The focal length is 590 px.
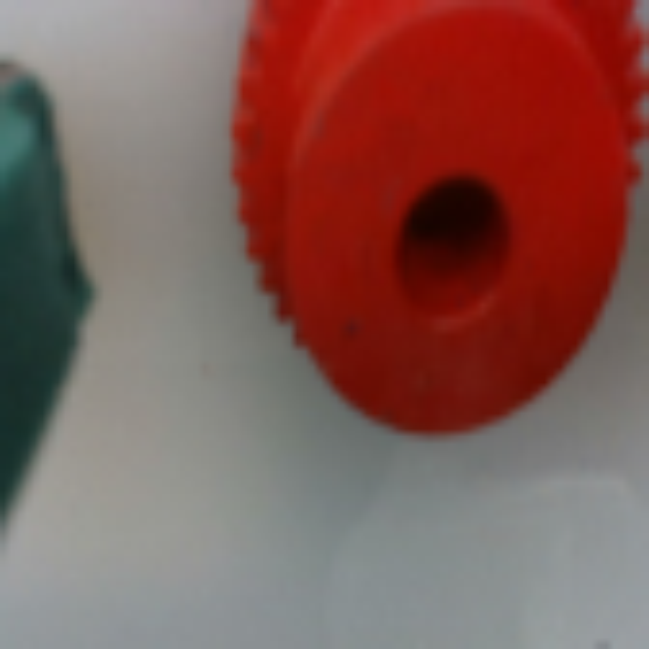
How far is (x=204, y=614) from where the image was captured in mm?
286

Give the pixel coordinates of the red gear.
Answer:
[436, 235]
